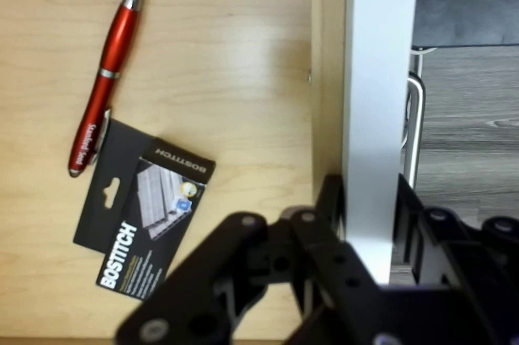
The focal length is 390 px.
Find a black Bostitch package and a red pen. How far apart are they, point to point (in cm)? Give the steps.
Black Bostitch package: at (132, 231), depth ≈ 24.4 cm
Red pen: at (123, 27), depth ≈ 21.4 cm
Difference in the image plane ≈ 11.9 cm
Depth difference = 24.4 - 21.4 = 3.0 cm
Total distance = √(difference in the image plane² + depth difference²) = √(11.9² + 3.0²) = 12.3 cm
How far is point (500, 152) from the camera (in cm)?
97.3
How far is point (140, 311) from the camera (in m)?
0.086
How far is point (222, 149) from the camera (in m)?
0.254
